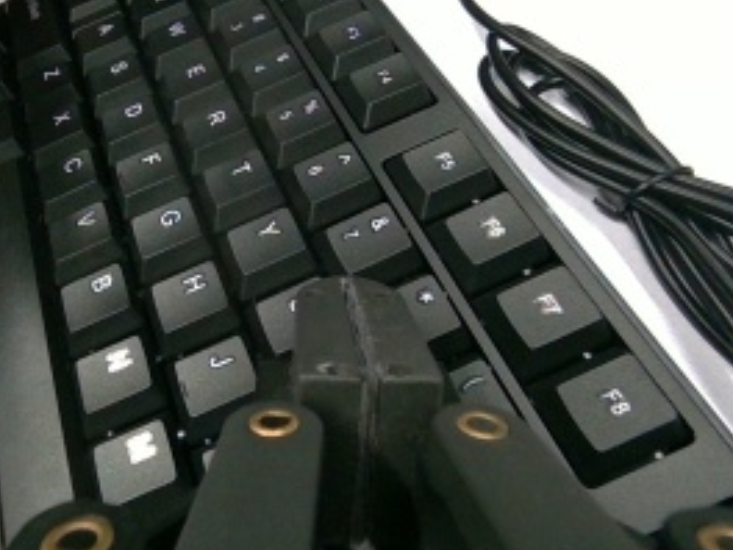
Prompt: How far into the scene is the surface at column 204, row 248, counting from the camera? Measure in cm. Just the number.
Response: 12.7

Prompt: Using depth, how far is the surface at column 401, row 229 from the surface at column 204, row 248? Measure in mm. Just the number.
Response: 42

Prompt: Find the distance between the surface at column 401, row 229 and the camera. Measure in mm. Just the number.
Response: 124

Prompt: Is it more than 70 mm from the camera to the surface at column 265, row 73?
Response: Yep

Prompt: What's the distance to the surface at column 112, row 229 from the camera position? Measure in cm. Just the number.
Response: 13.3

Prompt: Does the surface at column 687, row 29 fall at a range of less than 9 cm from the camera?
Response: Nope

